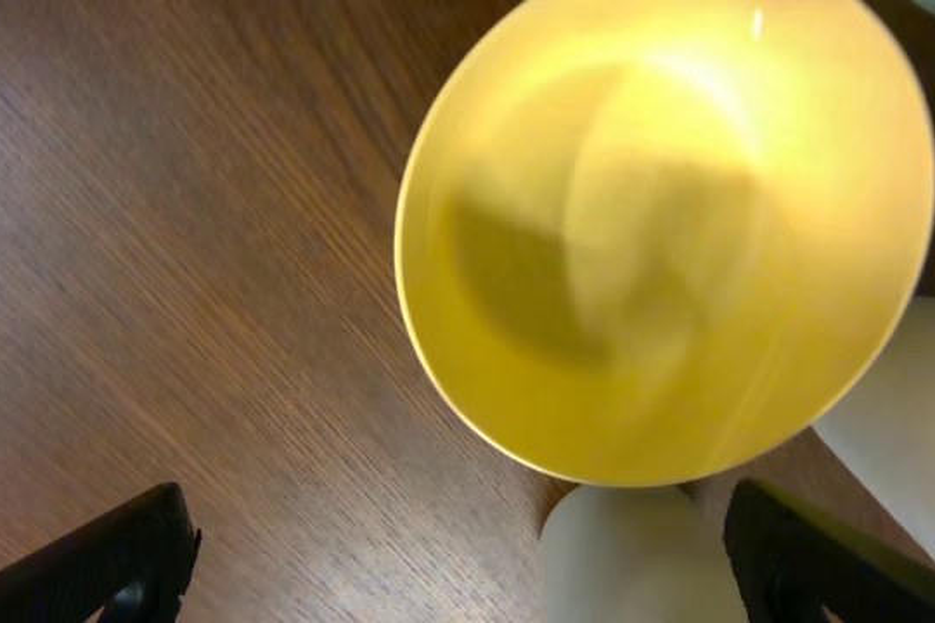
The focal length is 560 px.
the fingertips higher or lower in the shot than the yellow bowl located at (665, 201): Lower.
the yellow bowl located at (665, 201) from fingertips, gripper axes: Right by 2.4 inches; up by 1.1 inches; forward by 3.7 inches.
